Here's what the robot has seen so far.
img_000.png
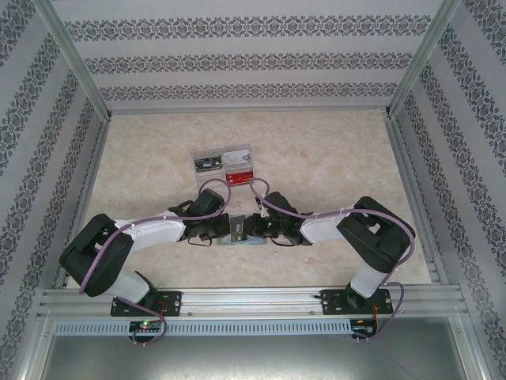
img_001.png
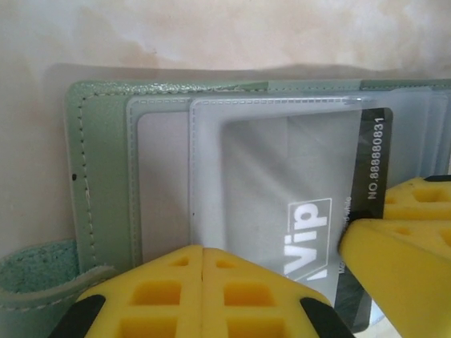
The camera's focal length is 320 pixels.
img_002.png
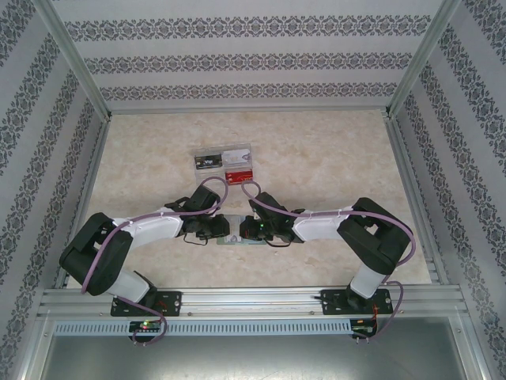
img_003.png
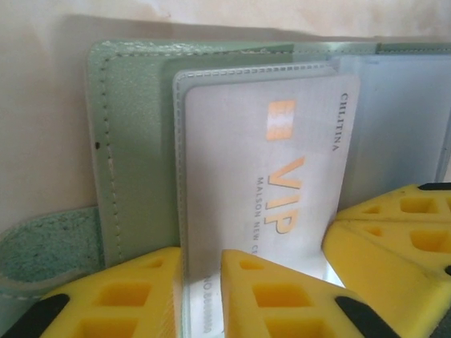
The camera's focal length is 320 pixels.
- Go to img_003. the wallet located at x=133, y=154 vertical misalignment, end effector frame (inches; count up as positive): +1.5
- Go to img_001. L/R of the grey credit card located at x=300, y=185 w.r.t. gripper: right
